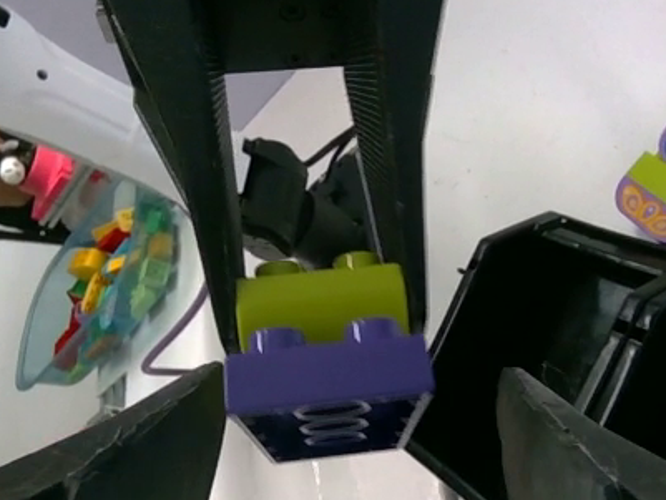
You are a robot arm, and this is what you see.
The off-center distance of the attached purple lego from the gripper centerline is 0.1 inches left.
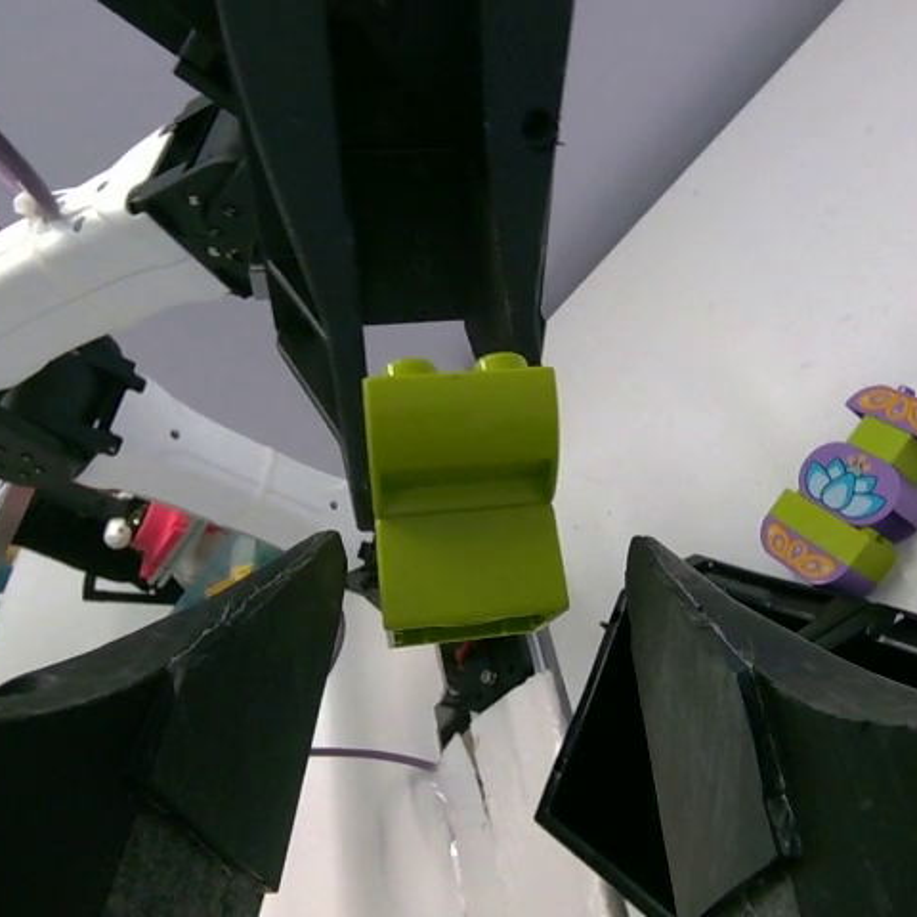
The off-center distance of the brick at 461,497 from the gripper centerline is 0.1 inches left.
